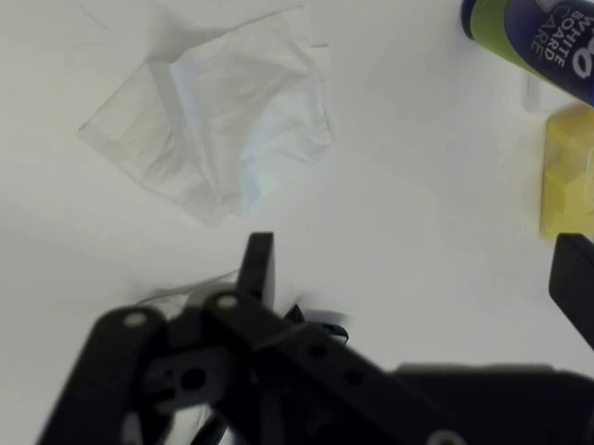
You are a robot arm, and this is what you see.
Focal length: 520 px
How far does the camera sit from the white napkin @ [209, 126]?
35.9 cm
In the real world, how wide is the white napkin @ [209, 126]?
15.7 cm
